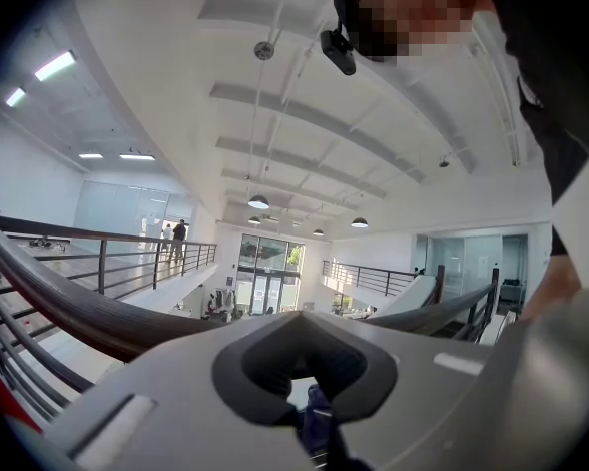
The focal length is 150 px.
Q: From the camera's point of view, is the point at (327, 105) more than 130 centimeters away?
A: Yep
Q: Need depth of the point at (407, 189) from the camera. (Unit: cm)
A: 303.7 centimeters
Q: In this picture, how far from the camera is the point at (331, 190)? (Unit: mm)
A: 4002 millimeters
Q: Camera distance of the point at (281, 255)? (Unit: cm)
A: 535.4 centimeters
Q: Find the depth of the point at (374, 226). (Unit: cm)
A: 388.6 centimeters
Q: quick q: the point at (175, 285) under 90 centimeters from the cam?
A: Nope
